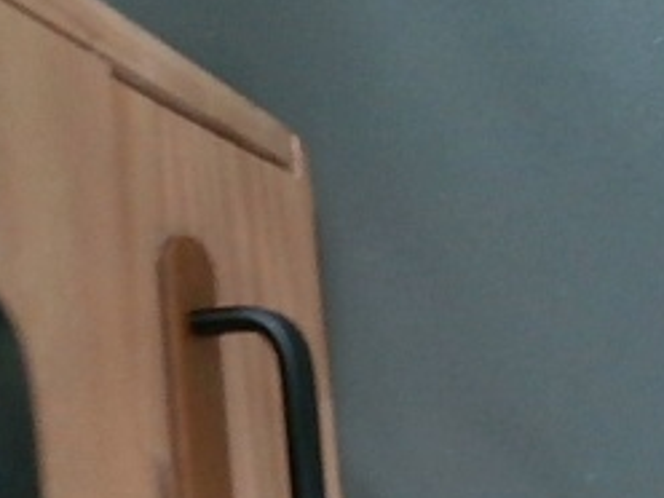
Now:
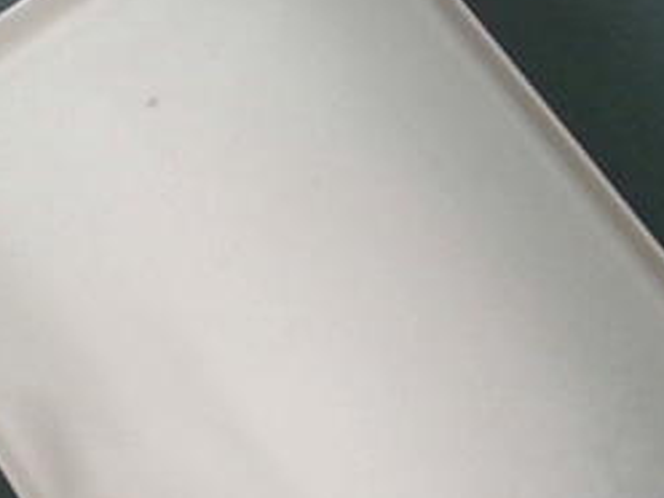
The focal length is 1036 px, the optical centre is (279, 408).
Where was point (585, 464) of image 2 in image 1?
out of view
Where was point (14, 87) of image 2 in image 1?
out of view
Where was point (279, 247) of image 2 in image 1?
out of view
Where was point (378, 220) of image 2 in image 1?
out of view
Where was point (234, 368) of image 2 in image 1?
out of view
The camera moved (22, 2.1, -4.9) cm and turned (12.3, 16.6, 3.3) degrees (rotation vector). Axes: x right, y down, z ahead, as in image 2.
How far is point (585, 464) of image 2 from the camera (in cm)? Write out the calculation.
Match in image 1: out of view, so can't triangulate
Estimated depth ≈ 41.8 cm
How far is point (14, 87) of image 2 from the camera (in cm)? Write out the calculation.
Match in image 1: out of view, so can't triangulate
Estimated depth ≈ 46.2 cm
